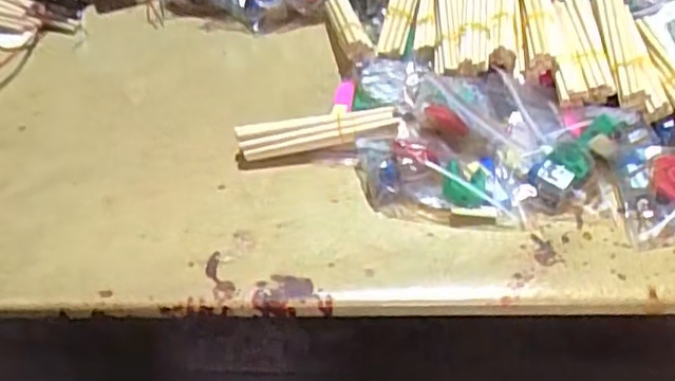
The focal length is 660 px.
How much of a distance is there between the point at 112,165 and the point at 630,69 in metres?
0.344

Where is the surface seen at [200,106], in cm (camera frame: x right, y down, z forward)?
(-9.4, -5.8, 49.4)

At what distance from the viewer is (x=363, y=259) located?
1.231 feet

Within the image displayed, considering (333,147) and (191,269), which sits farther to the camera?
(333,147)

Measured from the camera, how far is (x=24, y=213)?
16.58 inches

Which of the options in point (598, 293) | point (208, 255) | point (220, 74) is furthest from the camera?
point (220, 74)

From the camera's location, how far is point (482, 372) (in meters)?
1.099

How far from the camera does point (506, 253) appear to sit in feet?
1.215

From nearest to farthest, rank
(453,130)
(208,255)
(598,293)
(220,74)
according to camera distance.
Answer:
(598,293) → (208,255) → (453,130) → (220,74)

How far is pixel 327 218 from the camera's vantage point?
1.321 ft

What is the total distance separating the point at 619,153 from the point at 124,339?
92.2cm

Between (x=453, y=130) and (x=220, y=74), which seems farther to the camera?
(x=220, y=74)

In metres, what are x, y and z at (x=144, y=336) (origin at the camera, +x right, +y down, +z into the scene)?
(-0.306, 0.239, 1.125)

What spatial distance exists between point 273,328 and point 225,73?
0.683 metres

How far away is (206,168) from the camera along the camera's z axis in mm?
438

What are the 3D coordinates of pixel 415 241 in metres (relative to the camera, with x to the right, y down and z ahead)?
(0.047, 0.030, 0.383)

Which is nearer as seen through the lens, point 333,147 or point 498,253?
point 498,253

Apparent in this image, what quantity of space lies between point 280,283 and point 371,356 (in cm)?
78.5

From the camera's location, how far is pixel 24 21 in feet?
1.877

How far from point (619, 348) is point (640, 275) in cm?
77.8

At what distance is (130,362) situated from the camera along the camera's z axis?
1119 millimetres

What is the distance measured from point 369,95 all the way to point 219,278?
6.63 inches

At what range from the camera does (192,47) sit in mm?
554
